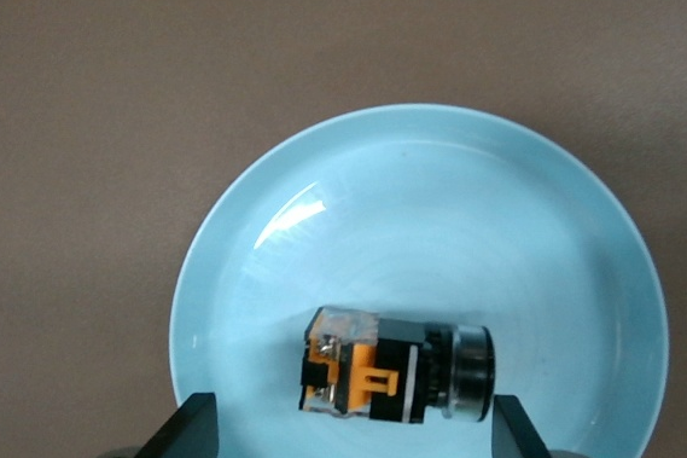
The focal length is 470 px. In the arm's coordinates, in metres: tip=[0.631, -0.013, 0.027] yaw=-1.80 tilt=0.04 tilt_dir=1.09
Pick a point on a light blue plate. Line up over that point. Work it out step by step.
Light blue plate: at (537, 251)
Where the gripper would land: (354, 420)
Error right in the picture ~ 0.070 m
Error up in the picture ~ 0.056 m
Picture right, in the arm's axes = (cos(yaw), sin(yaw)) = (cos(-1.80), sin(-1.80)) = (-0.227, -0.974)
Picture up, in the arm's axes = (-sin(yaw), cos(yaw)) = (0.974, -0.227)
Move = error right * picture right + error up * picture up = 0.070 * (-0.227, -0.974) + 0.056 * (0.974, -0.227) = (0.039, -0.081) m
New position = tip + move = (0.631, -0.013) + (0.039, -0.081) = (0.670, -0.094) m
Length of the move = sqrt(0.039**2 + (-0.081)**2) = 0.090 m
Lined up before the move (within 0.02 m)? 0.090 >= 0.02, so no
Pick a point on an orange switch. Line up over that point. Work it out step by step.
Orange switch: at (394, 367)
Where the gripper would land: (354, 420)
Error right in the picture ~ 0.015 m
Error up in the picture ~ 0.021 m
Picture right, in the arm's axes = (cos(yaw), sin(yaw)) = (cos(-1.80), sin(-1.80)) = (-0.227, -0.974)
Picture up, in the arm's axes = (-sin(yaw), cos(yaw)) = (0.974, -0.227)
Move = error right * picture right + error up * picture up = 0.015 * (-0.227, -0.974) + 0.021 * (0.974, -0.227) = (0.017, -0.019) m
New position = tip + move = (0.631, -0.013) + (0.017, -0.019) = (0.648, -0.032) m
Length of the move = sqrt(0.017**2 + (-0.019)**2) = 0.025 m
Lined up before the move (within 0.02 m)? 0.025 >= 0.02, so no
